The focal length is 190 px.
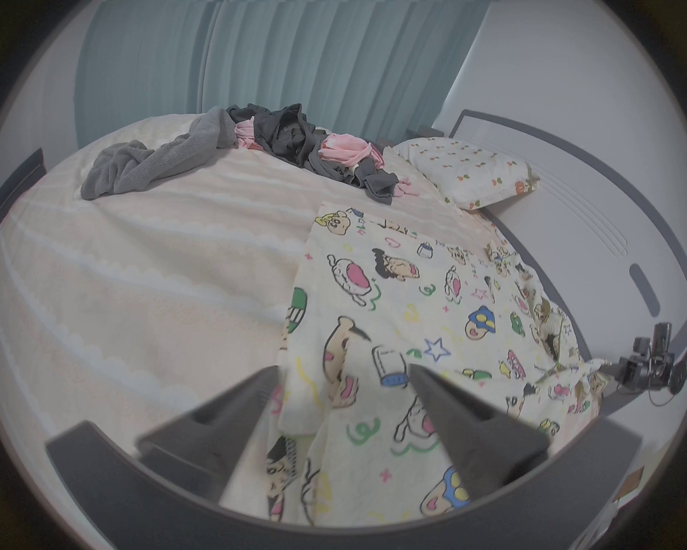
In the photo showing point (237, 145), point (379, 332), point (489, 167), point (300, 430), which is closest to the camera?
point (300, 430)

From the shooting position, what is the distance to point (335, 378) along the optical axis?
10.8 centimetres

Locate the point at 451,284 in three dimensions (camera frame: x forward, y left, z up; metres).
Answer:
(0.217, -0.139, -0.012)

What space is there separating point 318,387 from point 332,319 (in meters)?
0.05

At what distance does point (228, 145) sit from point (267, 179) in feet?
0.73

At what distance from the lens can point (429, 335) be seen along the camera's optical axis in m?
0.16

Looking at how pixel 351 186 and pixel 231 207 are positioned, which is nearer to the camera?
pixel 231 207

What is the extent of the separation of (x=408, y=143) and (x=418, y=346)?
105.1cm

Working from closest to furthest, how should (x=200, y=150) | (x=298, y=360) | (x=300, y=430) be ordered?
(x=300, y=430)
(x=298, y=360)
(x=200, y=150)

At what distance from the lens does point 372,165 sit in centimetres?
33.6

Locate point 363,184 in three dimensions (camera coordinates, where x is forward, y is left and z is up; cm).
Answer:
(33.9, -4.1, 17.8)

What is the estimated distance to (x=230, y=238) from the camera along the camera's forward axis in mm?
169

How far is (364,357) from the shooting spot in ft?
0.40

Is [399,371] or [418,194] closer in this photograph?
[399,371]

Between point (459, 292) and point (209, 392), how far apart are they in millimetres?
269

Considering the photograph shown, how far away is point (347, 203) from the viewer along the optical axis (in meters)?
0.29

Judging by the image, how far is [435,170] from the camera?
1.998 ft

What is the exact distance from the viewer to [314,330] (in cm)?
12.8

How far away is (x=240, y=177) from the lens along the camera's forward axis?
26.3cm

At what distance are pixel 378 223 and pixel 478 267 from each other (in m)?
0.19

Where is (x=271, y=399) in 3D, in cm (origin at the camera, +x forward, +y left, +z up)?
(9.4, 4.3, -7.4)

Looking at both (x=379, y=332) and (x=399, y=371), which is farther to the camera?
(x=379, y=332)

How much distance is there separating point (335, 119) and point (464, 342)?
1.48m
